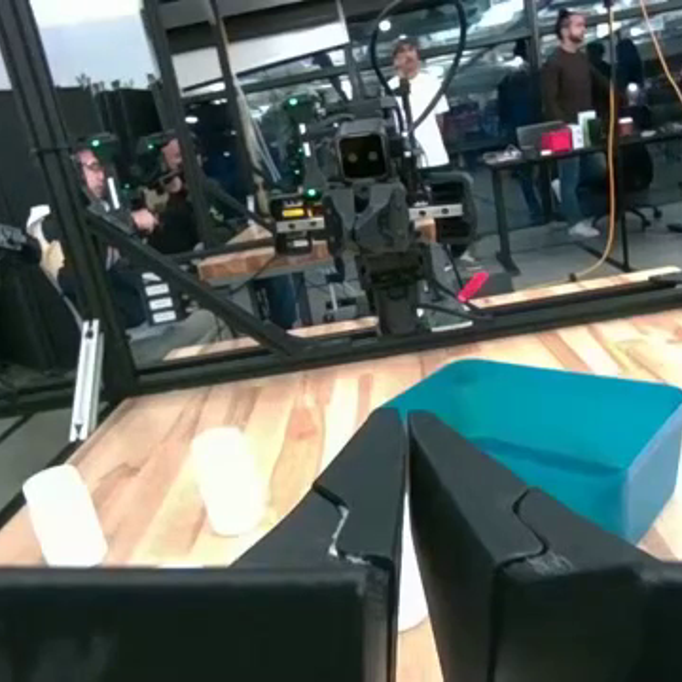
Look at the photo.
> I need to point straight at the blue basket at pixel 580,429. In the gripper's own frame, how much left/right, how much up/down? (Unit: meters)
right: 0.154 m / down: 0.168 m
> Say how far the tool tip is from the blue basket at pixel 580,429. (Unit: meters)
0.383 m
